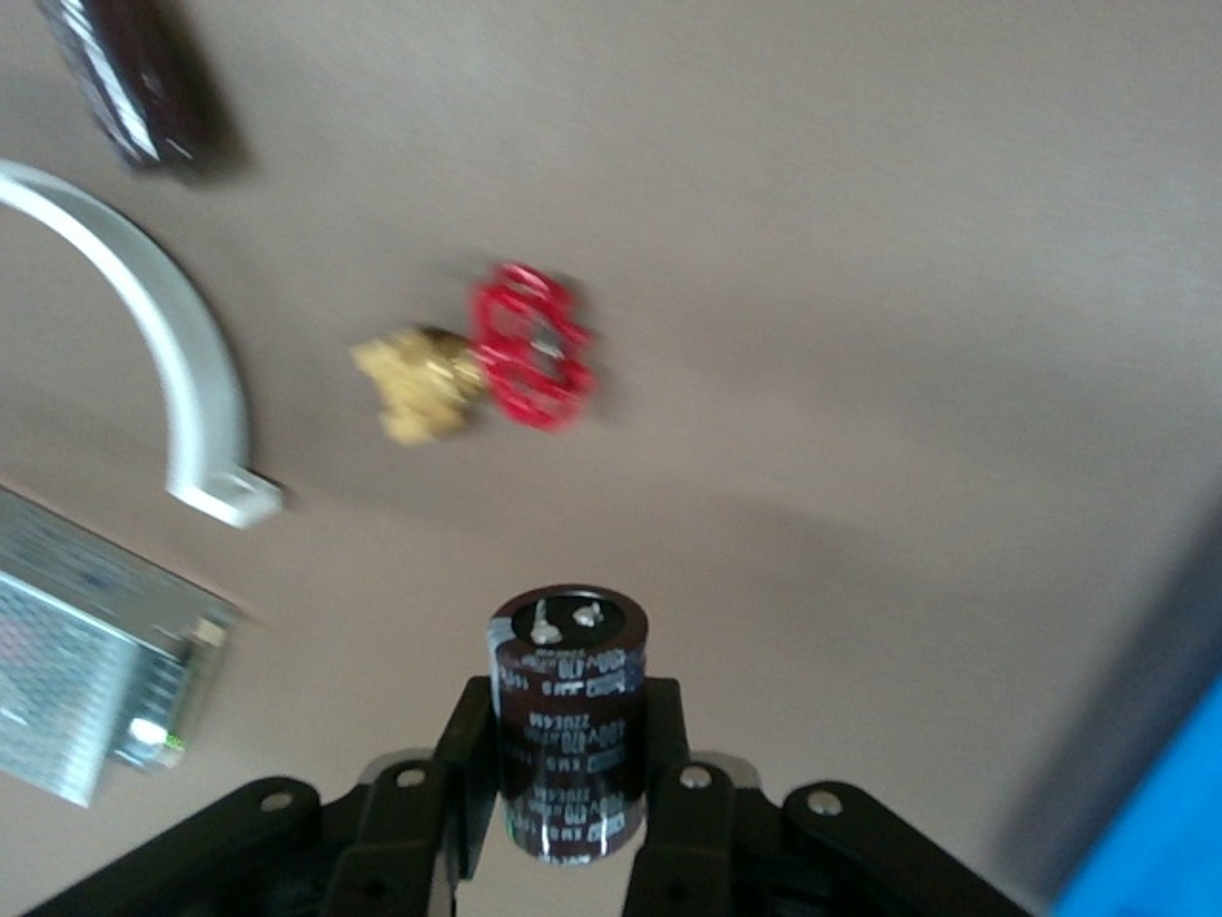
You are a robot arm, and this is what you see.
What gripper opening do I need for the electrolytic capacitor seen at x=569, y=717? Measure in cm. Approx. 2.8 cm
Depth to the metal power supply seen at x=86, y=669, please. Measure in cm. Approx. 28.5 cm
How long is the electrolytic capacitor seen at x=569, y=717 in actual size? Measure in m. Approx. 0.054 m
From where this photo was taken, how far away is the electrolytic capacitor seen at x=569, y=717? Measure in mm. Approx. 134 mm
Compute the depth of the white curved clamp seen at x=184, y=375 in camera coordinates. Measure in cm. Approx. 25.0 cm
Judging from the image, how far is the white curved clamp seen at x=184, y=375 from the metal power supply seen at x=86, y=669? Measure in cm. Approx. 13.0 cm
